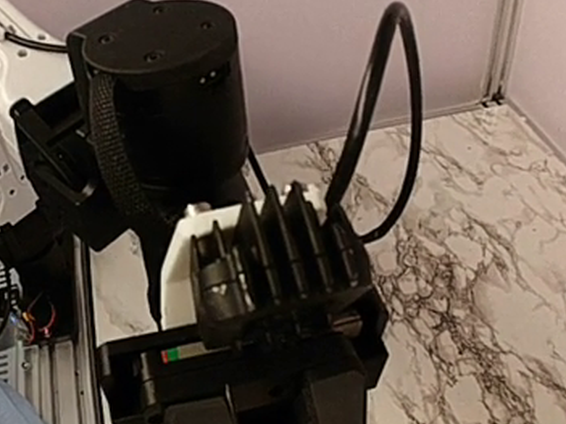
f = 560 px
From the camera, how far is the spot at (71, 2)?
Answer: 64.8 centimeters
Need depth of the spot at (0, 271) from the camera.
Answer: 66.9 centimeters
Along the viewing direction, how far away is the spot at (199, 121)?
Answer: 19.2 centimeters
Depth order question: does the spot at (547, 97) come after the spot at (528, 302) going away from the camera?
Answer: Yes
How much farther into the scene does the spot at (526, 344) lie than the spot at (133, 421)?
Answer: 40.0 centimeters
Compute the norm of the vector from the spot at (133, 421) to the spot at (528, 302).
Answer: 55.8 centimeters
